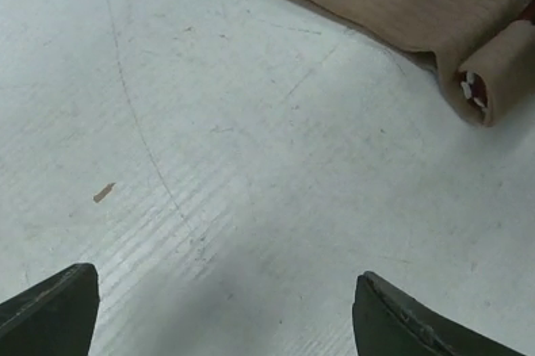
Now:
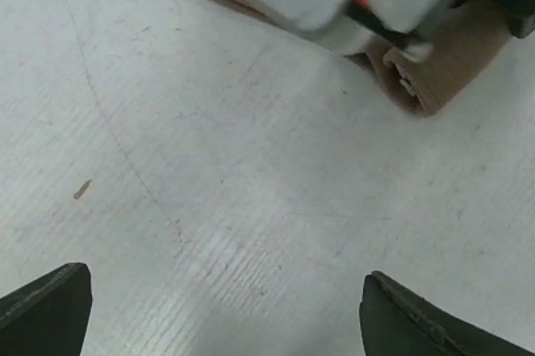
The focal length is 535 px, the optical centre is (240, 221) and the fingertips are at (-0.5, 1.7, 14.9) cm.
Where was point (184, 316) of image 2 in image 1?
[199, 337]
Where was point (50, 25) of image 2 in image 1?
[82, 5]
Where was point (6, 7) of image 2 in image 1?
out of view
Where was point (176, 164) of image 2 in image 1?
[207, 177]
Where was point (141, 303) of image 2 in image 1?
[156, 321]
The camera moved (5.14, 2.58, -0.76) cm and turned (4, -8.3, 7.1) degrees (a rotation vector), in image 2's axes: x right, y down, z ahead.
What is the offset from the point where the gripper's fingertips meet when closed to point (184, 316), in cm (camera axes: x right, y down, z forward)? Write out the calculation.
Same point in image 1: (199, 337)
Lens distortion: small
Corrected for the turn = (199, 337) rotated by (-4, 8.3, -7.1) degrees = (294, 376)
Parallax in x = 294 - 184 = 110 px
Pixels from centre = 294 - 240 = 54 px
Depth = (focal length * move right - pixels from centre * move ahead) / parallax = (535 * 5.14 - 54 * (-0.76)) / 110 = (2749.9 - (-41.04)) / 110 = 2790.94 / 110 = 25.4 cm
Right of the camera = (x - centre x) * depth / focal length = (184 - 240) * 25.4 / 535 = -2.7 cm
Down from the camera = (y - centre y) * depth / focal length = (316 - 221) * 25.4 / 535 = 4.5 cm
From the fingertips = (right, down, depth) - fingertips = (-2.7, 4.5, 25.4) - (-0.5, 1.7, 14.9) = (-2.2, 2.8, 10.5) cm
Is that point where the fingertips would close? no
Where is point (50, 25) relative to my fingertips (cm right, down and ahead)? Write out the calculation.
Same point in image 1: (82, 5)
Lens distortion: small
Corrected for the turn = (82, 5) rotated by (-4, 8.3, -7.1) degrees = (144, 69)
Parallax in x = 144 - 50 = 94 px
Pixels from centre = 144 - 240 = -96 px
Depth = (focal length * move right - pixels from centre * move ahead) / parallax = (535 * 5.14 - (-96) * (-0.76)) / 94 = (2749.9 - 72.96) / 94 = 2676.94 / 94 = 28.5 cm
Right of the camera: about -10.2 cm
Down from the camera: about -10.6 cm
From the fingertips = (right, down, depth) - fingertips = (-10.2, -10.6, 28.5) - (-0.5, 1.7, 14.9) = (-9.7, -12.3, 13.6) cm
Is that point where the fingertips would close? no
